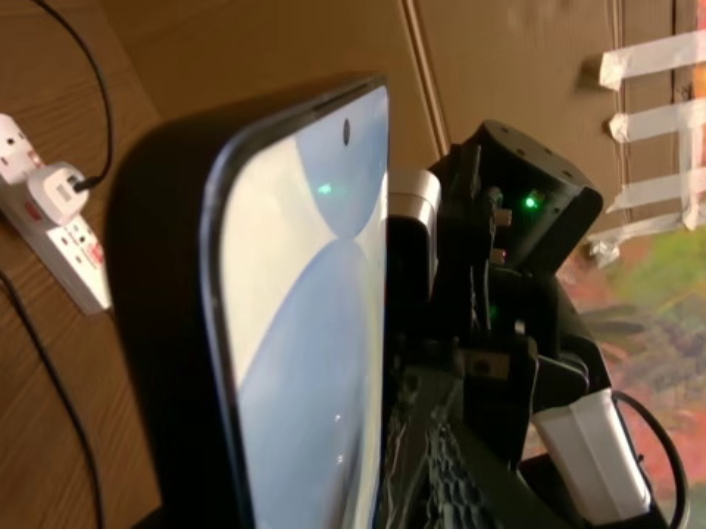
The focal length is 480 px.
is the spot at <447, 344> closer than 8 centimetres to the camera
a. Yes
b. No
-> b
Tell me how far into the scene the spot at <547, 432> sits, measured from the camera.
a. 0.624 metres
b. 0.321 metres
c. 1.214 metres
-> b
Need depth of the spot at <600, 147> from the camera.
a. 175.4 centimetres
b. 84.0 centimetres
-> b
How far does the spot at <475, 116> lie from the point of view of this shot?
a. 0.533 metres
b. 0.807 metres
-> b
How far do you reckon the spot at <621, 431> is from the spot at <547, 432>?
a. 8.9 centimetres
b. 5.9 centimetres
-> b
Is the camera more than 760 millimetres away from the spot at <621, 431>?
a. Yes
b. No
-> b
